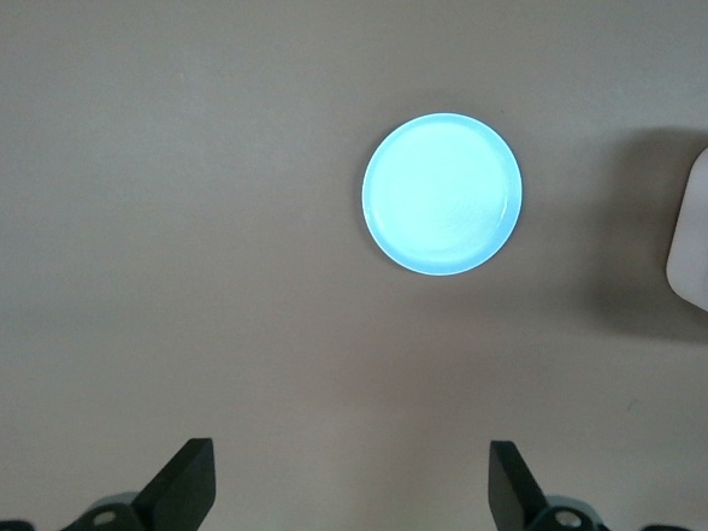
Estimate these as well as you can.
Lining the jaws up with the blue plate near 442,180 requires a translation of 8.3 centimetres right and 15.9 centimetres up.
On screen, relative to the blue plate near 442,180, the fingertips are lower.
